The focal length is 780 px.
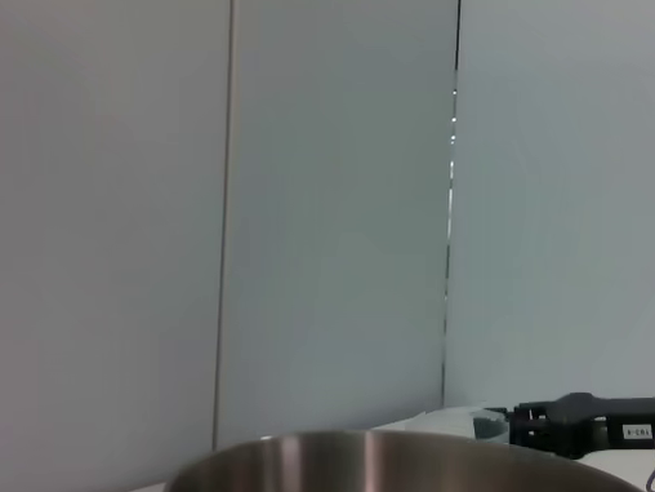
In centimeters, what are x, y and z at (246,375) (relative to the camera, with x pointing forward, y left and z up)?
(71.2, 7.3, -11.7)

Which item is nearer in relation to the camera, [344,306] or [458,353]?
[344,306]

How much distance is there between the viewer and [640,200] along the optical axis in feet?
2.762

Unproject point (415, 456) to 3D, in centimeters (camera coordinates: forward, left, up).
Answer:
(44.5, -5.0, -11.9)

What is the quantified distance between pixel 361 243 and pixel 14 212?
0.397 meters

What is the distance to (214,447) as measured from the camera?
0.682 m

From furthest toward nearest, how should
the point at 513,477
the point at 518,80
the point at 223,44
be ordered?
the point at 518,80 → the point at 223,44 → the point at 513,477

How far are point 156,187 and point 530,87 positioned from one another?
1.654 ft

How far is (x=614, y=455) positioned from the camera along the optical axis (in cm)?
76.4

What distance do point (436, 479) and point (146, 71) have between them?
37.7 cm

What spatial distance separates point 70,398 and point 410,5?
0.584 m

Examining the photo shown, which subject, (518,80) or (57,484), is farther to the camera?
(518,80)

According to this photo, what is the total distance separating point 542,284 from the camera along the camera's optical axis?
2.984 ft

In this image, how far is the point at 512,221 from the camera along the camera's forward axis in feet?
3.075

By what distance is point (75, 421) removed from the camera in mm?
579

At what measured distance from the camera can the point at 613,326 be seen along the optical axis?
856 millimetres

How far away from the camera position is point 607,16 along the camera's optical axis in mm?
873

